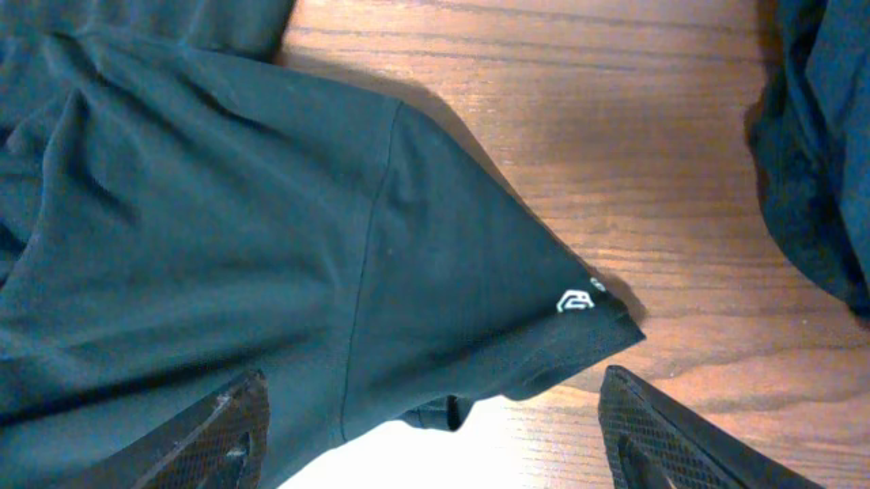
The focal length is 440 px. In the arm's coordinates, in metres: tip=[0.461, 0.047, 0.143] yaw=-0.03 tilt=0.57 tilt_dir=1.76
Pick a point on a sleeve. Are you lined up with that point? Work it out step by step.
Sleeve: at (491, 318)
Where the gripper would land: (468, 342)
Error right in the image ≈ 0.012 m
Error up in the image ≈ 0.013 m
Image right, in the arm's axes = (cos(yaw), sin(yaw)) = (cos(-0.03), sin(-0.03)) = (1.000, -0.030)
Image up, in the arm's axes = (-sin(yaw), cos(yaw)) = (0.030, 1.000)
Move = error right × image right + error up × image up = 0.012 × (1.000, -0.030) + 0.013 × (0.030, 1.000) = (0.012, 0.013) m
Target = tip + move = (0.461, 0.047) + (0.012, 0.013) = (0.473, 0.060) m
Distance to move = √(0.012² + 0.013²) = 0.018 m
Lined up (within 0.02 m)? 0.018 < 0.02, so yes
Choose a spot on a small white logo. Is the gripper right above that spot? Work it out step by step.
Small white logo: at (575, 299)
Where the gripper would land: (468, 342)
Error right in the image ≈ 0.056 m
Error up in the image ≈ 0.024 m
Image right, in the arm's axes = (cos(yaw), sin(yaw)) = (cos(-0.03), sin(-0.03)) = (1.000, -0.030)
Image up, in the arm's axes = (-sin(yaw), cos(yaw)) = (0.030, 1.000)
Move = error right × image right + error up × image up = 0.056 × (1.000, -0.030) + 0.024 × (0.030, 1.000) = (0.057, 0.022) m
Target = tip + move = (0.461, 0.047) + (0.057, 0.022) = (0.518, 0.069) m
Distance to move = √(0.057² + 0.022²) = 0.061 m
Lined up (within 0.02 m)? 0.061 ≥ 0.02, so no
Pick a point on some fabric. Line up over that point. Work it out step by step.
Fabric: at (254, 223)
Where the gripper would land: (468, 342)
Error right in the image ≈ -0.129 m
Error up in the image ≈ 0.067 m
Image right, in the arm's axes = (cos(yaw), sin(yaw)) = (cos(-0.03), sin(-0.03)) = (1.000, -0.030)
Image up, in the arm's axes = (-sin(yaw), cos(yaw)) = (0.030, 1.000)
Move = error right × image right + error up × image up = -0.129 × (1.000, -0.030) + 0.067 × (0.030, 1.000) = (-0.127, 0.071) m
Target = tip + move = (0.461, 0.047) + (-0.127, 0.071) = (0.334, 0.118) m
Distance to move = √((-0.127)² + 0.071²) = 0.145 m
Lined up to begin with (within 0.02 m)? 0.145 ≥ 0.02, so no
